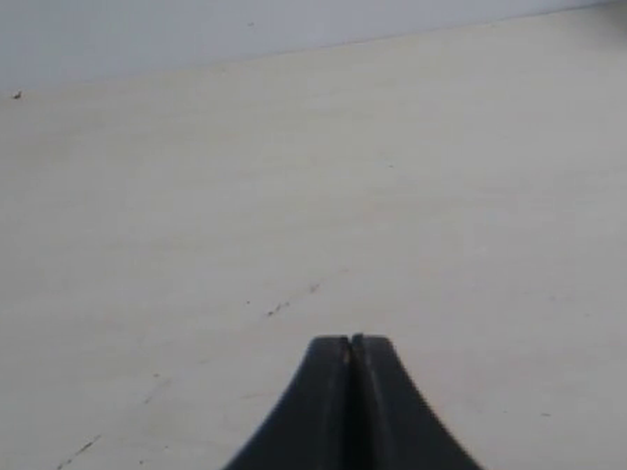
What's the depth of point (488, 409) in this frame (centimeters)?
31.2 centimetres

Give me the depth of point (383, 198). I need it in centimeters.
45.1 centimetres

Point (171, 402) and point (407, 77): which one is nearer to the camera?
point (171, 402)

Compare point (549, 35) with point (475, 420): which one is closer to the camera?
point (475, 420)

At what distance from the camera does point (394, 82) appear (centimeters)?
58.2 centimetres

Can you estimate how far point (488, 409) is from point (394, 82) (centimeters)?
34.2 centimetres

